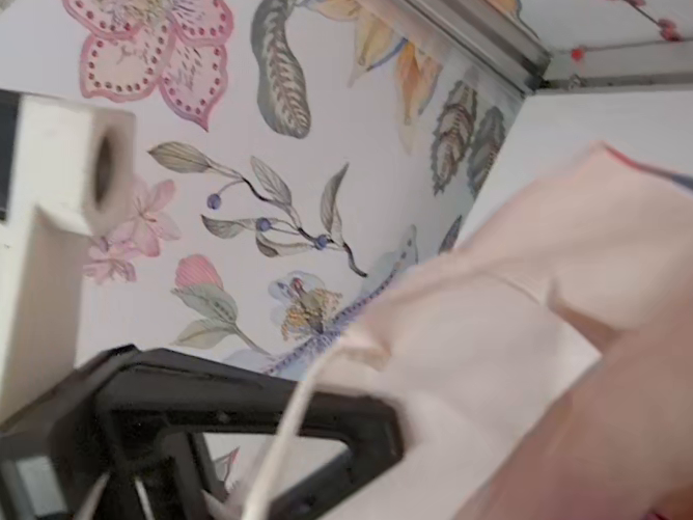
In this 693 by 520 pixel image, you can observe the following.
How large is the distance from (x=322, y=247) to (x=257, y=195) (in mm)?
76

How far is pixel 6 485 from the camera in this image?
0.15 meters

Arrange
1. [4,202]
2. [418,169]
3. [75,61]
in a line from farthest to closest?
1. [418,169]
2. [75,61]
3. [4,202]

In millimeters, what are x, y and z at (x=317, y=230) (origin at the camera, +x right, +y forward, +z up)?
(-29, 622, 21)

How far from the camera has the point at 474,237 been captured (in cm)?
17.2

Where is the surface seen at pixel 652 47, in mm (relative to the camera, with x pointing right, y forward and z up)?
(214, 561, 139)

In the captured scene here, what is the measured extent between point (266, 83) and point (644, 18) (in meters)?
0.27

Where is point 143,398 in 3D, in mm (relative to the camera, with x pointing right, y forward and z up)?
(-54, 174, -34)

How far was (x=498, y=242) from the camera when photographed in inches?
6.68

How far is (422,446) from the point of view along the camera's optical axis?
0.19m

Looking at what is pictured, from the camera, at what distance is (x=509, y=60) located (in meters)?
0.65

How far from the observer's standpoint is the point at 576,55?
620mm

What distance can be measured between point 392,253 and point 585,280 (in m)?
0.48

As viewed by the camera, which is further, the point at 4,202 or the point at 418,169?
the point at 418,169

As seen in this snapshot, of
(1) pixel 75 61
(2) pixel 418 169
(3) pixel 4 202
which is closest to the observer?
(3) pixel 4 202

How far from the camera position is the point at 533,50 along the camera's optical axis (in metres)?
0.65

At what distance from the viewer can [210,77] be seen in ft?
1.83

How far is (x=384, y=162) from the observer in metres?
0.64

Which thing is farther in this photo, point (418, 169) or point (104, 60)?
point (418, 169)

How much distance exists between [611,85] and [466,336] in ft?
1.46

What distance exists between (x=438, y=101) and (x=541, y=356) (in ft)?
1.61

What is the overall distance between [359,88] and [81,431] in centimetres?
48.9
